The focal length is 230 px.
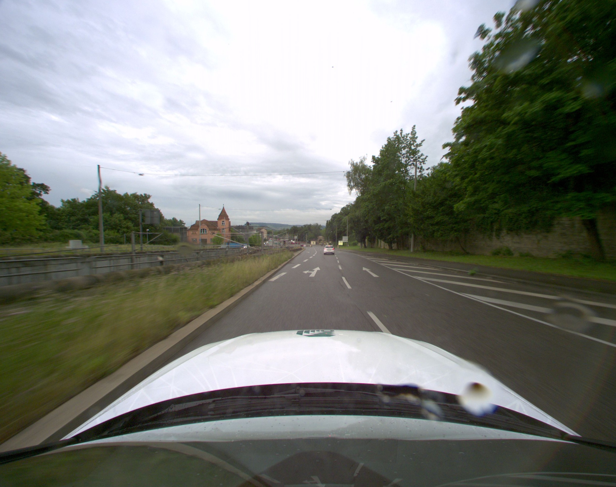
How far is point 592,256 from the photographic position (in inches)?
443

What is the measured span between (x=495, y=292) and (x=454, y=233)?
46.8 ft

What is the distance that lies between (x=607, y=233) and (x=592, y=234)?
1631 millimetres

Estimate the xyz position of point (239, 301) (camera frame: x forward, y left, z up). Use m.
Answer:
(6.27, 1.98, -1.59)

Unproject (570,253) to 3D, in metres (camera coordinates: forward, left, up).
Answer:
(13.48, -15.10, -0.67)

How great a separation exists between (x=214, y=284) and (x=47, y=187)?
57.5 m

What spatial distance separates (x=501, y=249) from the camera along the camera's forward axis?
60.4ft

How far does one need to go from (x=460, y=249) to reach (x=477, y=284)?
17.2 metres

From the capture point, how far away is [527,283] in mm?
8283

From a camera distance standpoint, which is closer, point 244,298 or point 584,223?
point 244,298

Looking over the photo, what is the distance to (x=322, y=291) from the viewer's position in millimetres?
7789

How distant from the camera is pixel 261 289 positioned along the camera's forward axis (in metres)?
8.11

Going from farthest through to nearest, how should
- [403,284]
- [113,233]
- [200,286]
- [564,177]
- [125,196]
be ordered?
[125,196]
[113,233]
[564,177]
[403,284]
[200,286]

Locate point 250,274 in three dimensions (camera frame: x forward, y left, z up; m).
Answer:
(9.46, 2.55, -1.29)

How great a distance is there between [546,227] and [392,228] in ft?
76.3

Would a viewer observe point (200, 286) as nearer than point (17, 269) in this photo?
Yes

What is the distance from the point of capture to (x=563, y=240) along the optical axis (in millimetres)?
13905

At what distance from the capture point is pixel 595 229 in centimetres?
1229

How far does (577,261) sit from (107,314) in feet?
62.8

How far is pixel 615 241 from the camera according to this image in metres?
11.5

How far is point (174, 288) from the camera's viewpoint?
581cm

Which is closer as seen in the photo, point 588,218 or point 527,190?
point 588,218

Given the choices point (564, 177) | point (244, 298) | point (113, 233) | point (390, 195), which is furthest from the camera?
point (113, 233)
